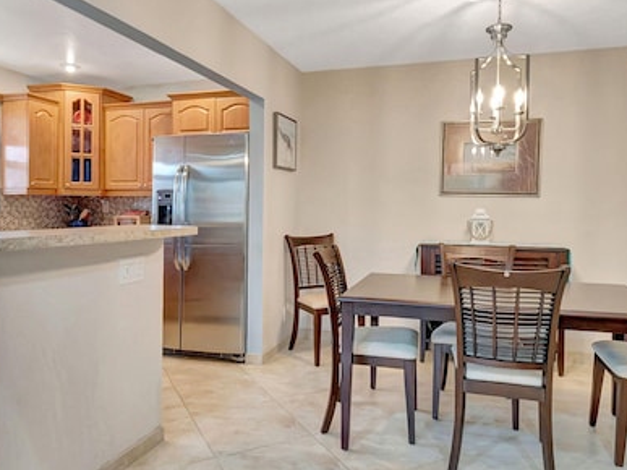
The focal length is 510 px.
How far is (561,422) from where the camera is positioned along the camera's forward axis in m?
2.88

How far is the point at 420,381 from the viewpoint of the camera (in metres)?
3.56

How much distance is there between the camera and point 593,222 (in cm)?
396

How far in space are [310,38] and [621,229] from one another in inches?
110

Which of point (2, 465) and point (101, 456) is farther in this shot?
point (101, 456)

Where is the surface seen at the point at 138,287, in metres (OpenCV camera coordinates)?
(-0.83, 0.25, 2.43)

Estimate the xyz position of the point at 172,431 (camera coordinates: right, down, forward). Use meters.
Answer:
(-0.74, 1.03, 2.72)

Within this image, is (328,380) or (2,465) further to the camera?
(328,380)

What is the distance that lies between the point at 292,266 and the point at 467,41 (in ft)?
7.29

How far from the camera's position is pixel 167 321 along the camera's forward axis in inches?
163

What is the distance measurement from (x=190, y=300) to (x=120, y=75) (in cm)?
231

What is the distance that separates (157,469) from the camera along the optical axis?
2328mm

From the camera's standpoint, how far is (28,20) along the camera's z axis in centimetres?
331

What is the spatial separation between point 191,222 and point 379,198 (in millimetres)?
1622

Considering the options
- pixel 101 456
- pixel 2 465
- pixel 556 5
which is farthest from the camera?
pixel 556 5

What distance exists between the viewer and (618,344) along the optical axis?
2.59 meters

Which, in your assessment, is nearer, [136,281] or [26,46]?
[136,281]

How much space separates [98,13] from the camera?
2117mm

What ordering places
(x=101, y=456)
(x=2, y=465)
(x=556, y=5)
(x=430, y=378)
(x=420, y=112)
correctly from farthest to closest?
(x=420, y=112)
(x=430, y=378)
(x=556, y=5)
(x=101, y=456)
(x=2, y=465)

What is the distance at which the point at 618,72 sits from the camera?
3836mm

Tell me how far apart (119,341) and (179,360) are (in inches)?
71.7

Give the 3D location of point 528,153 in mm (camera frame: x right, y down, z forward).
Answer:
(1735, -663, 4050)

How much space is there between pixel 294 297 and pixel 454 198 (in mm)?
1613
